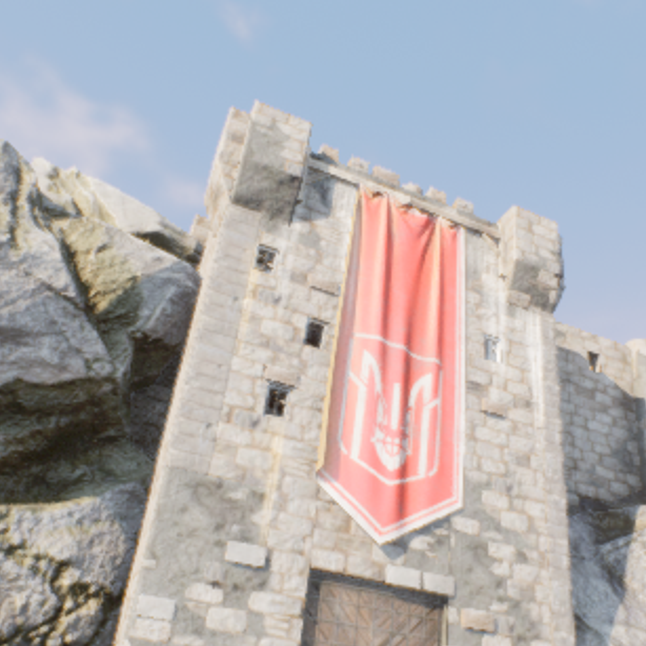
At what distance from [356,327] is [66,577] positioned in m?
7.77

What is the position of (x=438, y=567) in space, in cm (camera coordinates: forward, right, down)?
(1329, 237, 501)

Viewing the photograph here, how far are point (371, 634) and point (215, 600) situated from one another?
3109mm

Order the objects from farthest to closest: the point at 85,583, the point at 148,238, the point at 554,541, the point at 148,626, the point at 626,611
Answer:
the point at 148,238 → the point at 626,611 → the point at 554,541 → the point at 85,583 → the point at 148,626

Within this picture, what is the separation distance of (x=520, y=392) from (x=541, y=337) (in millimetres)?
1917

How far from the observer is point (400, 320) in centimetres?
1574

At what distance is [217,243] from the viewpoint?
15.7m

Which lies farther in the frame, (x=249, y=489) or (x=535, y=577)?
(x=535, y=577)

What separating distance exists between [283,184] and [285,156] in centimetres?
75

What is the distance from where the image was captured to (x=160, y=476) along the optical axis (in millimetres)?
12653

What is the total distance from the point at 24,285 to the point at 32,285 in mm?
172

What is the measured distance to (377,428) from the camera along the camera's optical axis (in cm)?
1406

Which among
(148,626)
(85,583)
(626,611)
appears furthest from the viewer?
(626,611)

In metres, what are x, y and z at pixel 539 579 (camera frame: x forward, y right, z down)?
(13.97, 4.69, 5.57)

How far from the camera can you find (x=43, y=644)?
11.5m

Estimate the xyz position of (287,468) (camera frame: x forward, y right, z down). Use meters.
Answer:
(13.16, -0.69, 2.91)

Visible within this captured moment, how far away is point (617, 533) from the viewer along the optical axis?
59.9ft

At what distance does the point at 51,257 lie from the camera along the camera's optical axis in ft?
47.6

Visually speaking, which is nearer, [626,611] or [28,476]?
[28,476]

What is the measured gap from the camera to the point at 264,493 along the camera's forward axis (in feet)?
41.8

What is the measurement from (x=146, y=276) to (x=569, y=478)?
13.2 m

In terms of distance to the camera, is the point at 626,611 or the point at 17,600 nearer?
the point at 17,600

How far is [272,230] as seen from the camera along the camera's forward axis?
52.4 ft
